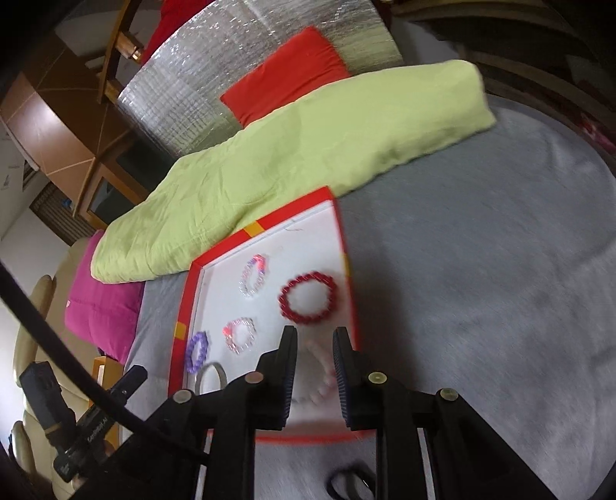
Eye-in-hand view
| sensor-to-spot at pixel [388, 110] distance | 9.1 inches. |
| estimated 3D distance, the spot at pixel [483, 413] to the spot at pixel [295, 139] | 15.5 inches. |
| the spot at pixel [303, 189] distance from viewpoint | 12.0 inches. |
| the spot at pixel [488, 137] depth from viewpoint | 8.6 inches. |
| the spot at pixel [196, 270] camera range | 14.7 inches. |
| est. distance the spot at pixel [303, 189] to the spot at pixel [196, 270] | 9.0 inches. |
